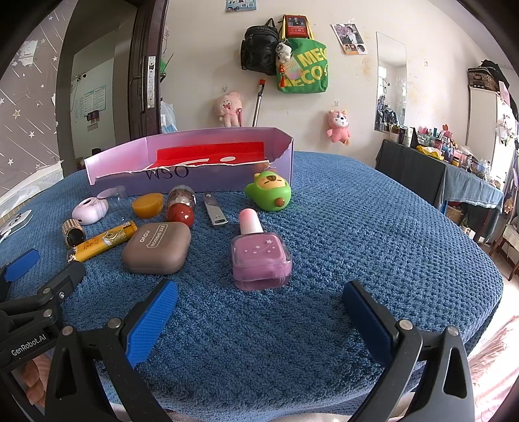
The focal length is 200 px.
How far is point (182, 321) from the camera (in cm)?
9.2
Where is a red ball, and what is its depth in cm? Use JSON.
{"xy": [180, 212], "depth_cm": 15.9}
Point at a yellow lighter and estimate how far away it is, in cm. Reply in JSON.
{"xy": [100, 241], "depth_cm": 13.4}
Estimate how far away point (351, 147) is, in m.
1.268
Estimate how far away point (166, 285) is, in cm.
9.5
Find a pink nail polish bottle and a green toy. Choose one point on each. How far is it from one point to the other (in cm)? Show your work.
Pink nail polish bottle: pixel (259, 256), depth ≈ 11.3 cm
Green toy: pixel (269, 192), depth ≈ 18.8 cm
Offset across the image ≈ 5.1 cm
Depth offset = 18.8 - 11.3 = 7.5 cm
Distance = √(offset across the image² + depth offset²) = √(5.1² + 7.5²) = 9.1 cm
